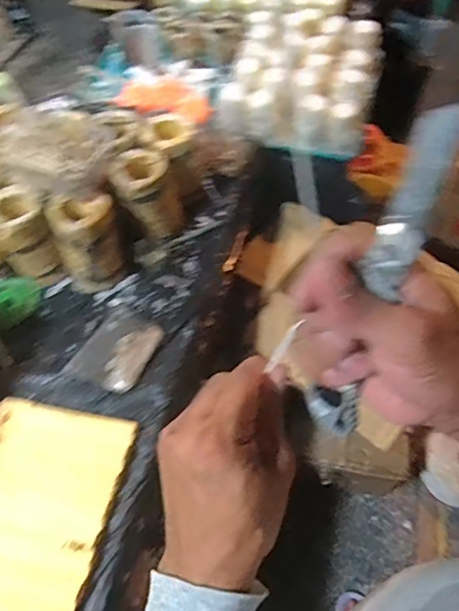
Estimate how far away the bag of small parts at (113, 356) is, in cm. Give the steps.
Opposite edges: (135, 315), (93, 385)
Actual size ≈ 13.0 cm
Size in the image = √((135 - 93)² + (385 - 315)²) = 82 px
Focal length ≈ 490 px
Depth = focal length × actual size / size in the image = 490 × 13.0 / 82 = 77.7 cm
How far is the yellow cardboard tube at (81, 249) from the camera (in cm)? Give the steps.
Opposite edges: (76, 198), (97, 292)
Actual size ≈ 15.9 cm
Size in the image = √((97 - 76)² + (292 - 198)²) = 96 px
Depth = focal length × actual size / size in the image = 490 × 15.9 / 96 = 81.2 cm
